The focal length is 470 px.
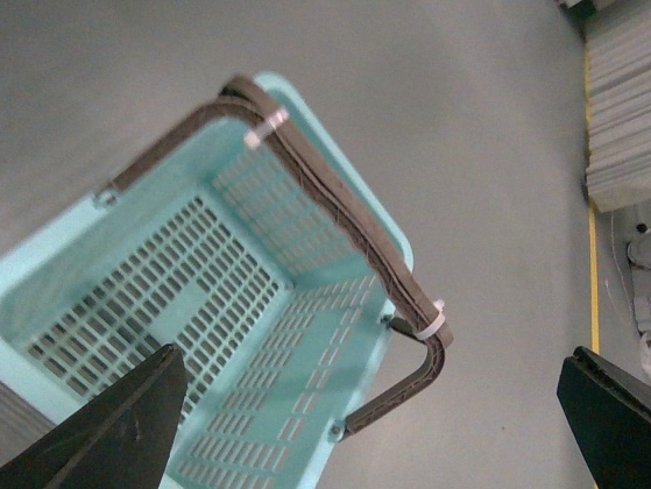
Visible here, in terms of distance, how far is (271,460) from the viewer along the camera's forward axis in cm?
41.0

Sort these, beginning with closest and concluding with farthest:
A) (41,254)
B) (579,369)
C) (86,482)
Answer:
(86,482) → (579,369) → (41,254)

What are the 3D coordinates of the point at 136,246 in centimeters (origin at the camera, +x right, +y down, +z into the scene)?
(-21.0, 0.2, 51.9)

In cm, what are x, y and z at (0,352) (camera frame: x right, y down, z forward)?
(-18.3, 6.1, 25.8)

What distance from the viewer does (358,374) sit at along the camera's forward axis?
17.25 inches

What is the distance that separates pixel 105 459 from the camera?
2.78 inches

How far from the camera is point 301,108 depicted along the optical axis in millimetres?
486

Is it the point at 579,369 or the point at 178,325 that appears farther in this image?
the point at 178,325

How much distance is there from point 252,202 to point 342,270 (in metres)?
0.144

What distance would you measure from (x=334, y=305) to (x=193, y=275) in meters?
0.174

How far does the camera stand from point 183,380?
0.319ft

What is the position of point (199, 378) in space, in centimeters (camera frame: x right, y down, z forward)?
(-14.4, 15.4, 52.6)

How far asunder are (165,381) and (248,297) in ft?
1.694

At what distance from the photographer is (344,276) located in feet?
1.946

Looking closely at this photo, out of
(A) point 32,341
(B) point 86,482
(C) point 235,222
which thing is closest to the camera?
(B) point 86,482

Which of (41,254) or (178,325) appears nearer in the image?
(41,254)

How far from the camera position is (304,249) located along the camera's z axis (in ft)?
1.986

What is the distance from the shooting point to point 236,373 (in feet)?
1.831

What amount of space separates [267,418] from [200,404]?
0.097 meters

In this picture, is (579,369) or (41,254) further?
(41,254)

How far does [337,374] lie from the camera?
45.8 cm

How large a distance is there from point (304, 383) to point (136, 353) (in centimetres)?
18.1

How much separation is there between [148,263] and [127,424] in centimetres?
47.9
